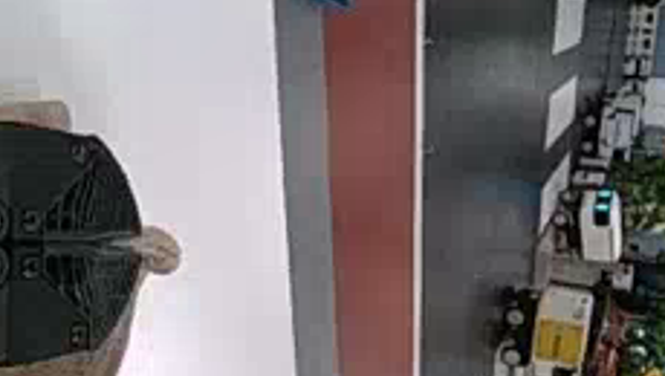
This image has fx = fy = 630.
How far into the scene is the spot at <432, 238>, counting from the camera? 3.398m
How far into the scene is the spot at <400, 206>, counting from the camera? 2.922m
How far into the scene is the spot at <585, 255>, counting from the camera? 6.649m
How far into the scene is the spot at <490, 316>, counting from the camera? 4.867m
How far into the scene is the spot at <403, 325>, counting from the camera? 3.145m
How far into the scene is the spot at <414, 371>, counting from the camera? 3.375m
